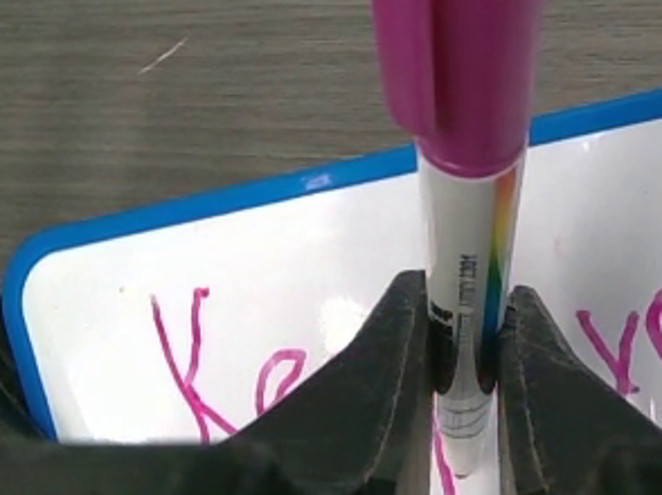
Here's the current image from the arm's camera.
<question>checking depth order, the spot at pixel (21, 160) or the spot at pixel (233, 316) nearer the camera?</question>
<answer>the spot at pixel (233, 316)</answer>
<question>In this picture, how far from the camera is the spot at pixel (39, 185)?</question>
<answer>approx. 40.5 centimetres</answer>
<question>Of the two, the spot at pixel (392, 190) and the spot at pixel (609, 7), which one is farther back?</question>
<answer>the spot at pixel (609, 7)</answer>
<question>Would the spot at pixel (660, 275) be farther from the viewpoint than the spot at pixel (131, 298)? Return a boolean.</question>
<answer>false</answer>
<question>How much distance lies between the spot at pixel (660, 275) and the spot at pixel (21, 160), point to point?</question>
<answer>approx. 32.1 centimetres</answer>
